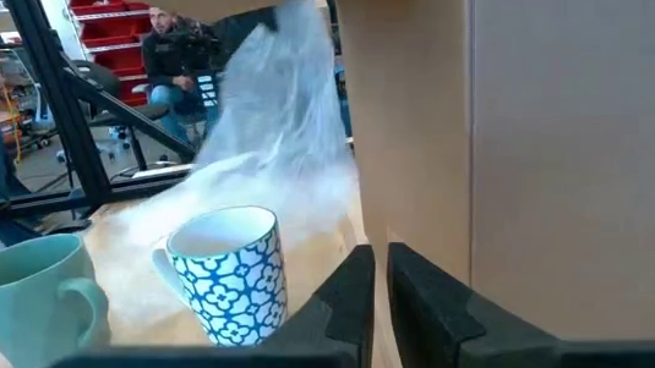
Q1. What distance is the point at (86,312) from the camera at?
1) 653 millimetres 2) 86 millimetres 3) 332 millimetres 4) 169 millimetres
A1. 3)

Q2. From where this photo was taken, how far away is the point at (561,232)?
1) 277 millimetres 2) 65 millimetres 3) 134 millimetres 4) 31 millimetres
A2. 3)

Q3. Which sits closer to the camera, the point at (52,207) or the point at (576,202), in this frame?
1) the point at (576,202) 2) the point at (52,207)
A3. 1)

